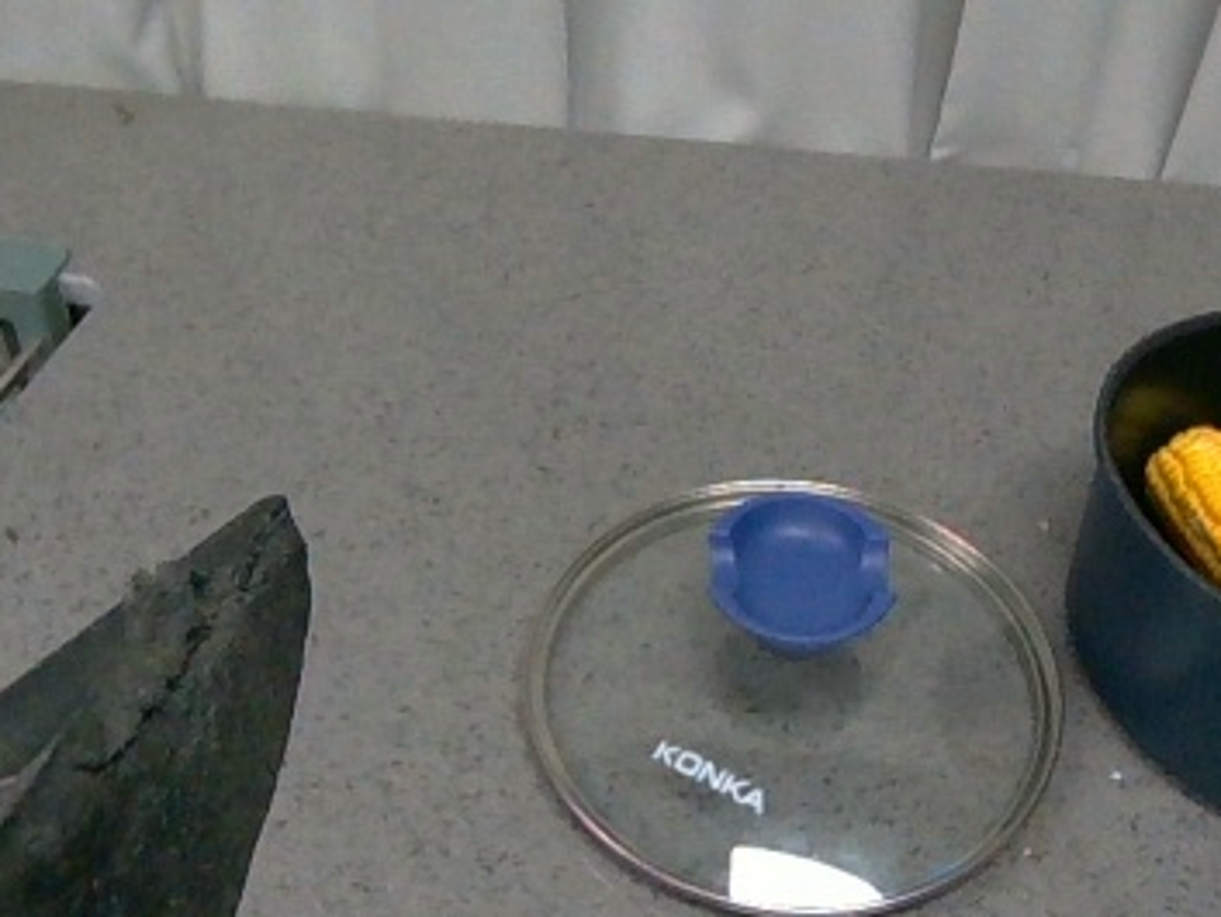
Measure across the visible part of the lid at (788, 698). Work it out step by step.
True span ≈ 16.6 cm
Edge pixels: (561, 585), (1022, 815)
Span in the image = sqrt((1022 - 561)^2 + (815 - 585)^2) = 515 px
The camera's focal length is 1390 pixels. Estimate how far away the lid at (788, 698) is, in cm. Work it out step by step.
Depth = focal length * true span / span in the image = 1390 * 16.6 / 515 = 44.8 cm
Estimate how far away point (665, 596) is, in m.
0.471
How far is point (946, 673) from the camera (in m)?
0.450
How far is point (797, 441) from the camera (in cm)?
54.7
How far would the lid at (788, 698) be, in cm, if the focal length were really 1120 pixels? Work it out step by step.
Depth = focal length * true span / span in the image = 1120 * 16.6 / 515 = 36.1 cm
